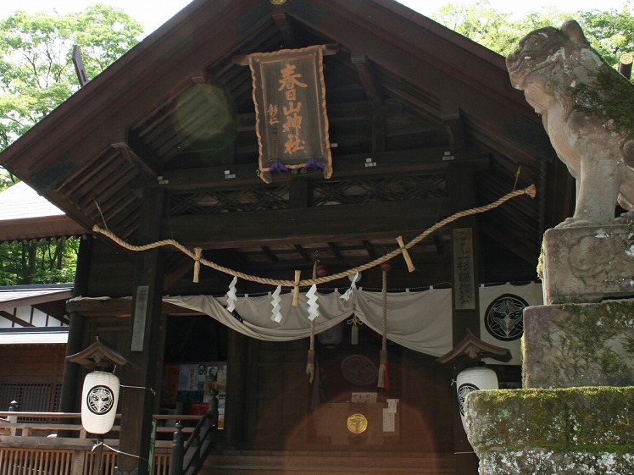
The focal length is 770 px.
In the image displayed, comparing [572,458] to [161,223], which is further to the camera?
[161,223]

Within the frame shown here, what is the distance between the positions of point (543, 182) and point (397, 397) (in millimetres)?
5170

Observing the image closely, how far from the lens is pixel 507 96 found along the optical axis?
24.9 feet

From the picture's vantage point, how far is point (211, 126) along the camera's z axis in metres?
9.82

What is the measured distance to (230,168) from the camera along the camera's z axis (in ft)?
30.9

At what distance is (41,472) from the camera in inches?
407

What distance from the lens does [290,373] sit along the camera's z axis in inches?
482

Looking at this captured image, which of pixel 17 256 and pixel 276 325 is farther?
pixel 17 256

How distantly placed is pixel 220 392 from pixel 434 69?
25.8 ft

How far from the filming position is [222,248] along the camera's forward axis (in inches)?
395

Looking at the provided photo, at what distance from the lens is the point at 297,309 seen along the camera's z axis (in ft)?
36.6

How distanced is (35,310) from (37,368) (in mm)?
1796

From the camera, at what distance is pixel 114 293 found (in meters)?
12.3

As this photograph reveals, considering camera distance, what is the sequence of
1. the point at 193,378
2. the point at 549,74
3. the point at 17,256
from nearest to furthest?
the point at 549,74, the point at 193,378, the point at 17,256

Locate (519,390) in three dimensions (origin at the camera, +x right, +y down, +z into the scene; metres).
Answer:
(0.85, 0.64, 3.31)

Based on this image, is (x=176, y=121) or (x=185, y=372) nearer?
(x=176, y=121)

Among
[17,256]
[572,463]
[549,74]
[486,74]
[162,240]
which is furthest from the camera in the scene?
[17,256]

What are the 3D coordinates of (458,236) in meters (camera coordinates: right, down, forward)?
(1.51, -0.01, 8.40)

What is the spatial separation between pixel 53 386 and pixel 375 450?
762cm

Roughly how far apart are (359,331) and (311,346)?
2.53 meters

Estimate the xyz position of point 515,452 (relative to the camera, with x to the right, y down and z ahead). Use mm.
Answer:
(771, 838, 3066)

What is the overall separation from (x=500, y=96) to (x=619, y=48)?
22369 mm

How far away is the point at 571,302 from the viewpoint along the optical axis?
3.56 meters
